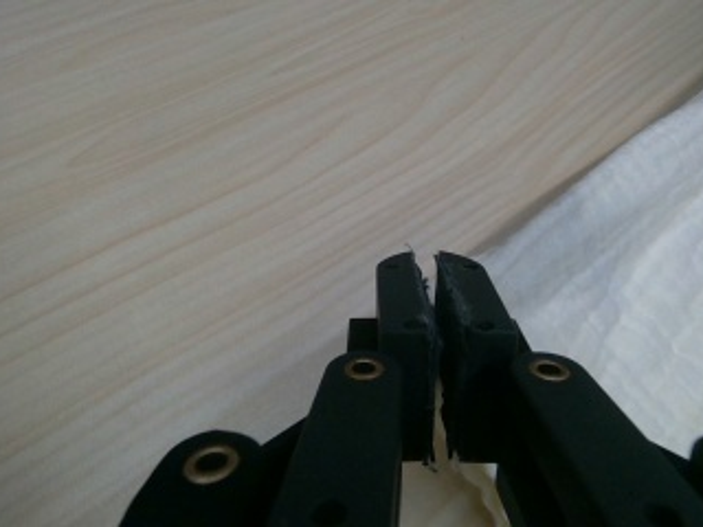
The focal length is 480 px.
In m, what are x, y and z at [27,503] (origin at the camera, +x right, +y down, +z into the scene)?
(-0.088, 0.065, 0.135)

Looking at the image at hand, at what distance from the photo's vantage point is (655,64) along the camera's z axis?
244 millimetres

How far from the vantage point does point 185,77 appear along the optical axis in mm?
238

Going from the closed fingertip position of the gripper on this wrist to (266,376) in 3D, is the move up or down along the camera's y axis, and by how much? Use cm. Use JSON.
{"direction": "down", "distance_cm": 2.8}

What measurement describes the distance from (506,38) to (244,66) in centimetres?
14.2

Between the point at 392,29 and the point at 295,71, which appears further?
the point at 392,29

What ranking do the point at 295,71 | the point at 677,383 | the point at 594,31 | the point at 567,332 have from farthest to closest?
the point at 594,31 > the point at 295,71 > the point at 567,332 > the point at 677,383

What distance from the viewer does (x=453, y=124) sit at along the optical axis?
218 millimetres

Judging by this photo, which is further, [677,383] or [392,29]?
[392,29]

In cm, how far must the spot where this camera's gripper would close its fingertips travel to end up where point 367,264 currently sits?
6.4

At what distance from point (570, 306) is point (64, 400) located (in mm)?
166

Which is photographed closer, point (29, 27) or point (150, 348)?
point (150, 348)

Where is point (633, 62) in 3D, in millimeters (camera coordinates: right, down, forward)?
(152, -108, 245)

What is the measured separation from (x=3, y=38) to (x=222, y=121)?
13.6 centimetres

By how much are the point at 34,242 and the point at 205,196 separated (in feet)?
0.206

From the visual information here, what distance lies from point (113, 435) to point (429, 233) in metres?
0.124

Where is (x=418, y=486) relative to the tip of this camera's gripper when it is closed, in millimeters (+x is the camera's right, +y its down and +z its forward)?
(1, 54, 17)

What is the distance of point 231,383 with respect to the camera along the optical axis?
0.498 ft

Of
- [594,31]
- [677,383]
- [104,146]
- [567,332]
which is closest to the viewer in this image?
[677,383]

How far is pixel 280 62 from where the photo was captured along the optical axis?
24.4cm

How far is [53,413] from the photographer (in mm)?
148

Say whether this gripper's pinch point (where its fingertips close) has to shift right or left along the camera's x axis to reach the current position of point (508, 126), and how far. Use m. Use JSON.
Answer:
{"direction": "right", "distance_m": 0.056}

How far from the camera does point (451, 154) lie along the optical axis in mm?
207

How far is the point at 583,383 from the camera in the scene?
0.068 metres

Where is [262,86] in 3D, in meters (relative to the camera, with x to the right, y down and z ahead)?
(-0.043, -0.086, 0.234)

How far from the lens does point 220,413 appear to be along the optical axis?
0.481ft

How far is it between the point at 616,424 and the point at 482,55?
0.233 metres
